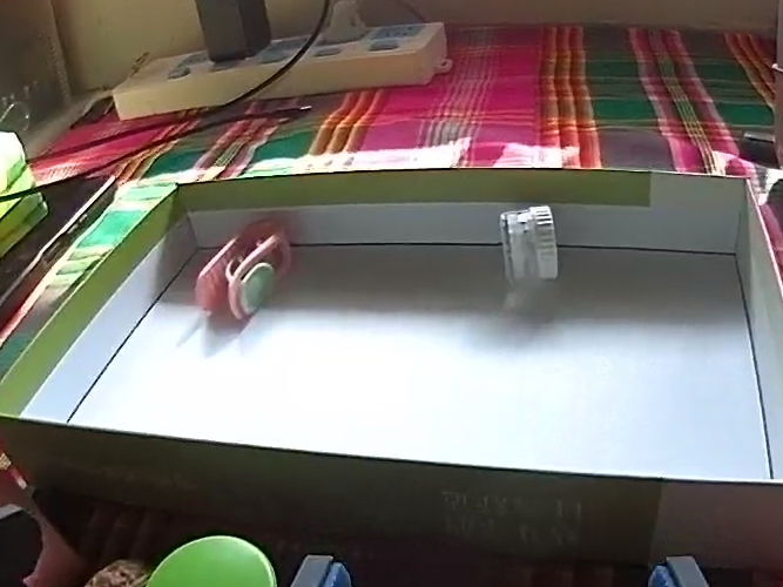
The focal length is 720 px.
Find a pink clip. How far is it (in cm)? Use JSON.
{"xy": [234, 285], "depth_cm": 25.5}
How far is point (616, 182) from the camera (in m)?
0.257
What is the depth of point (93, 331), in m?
0.241
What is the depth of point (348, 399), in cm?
22.9
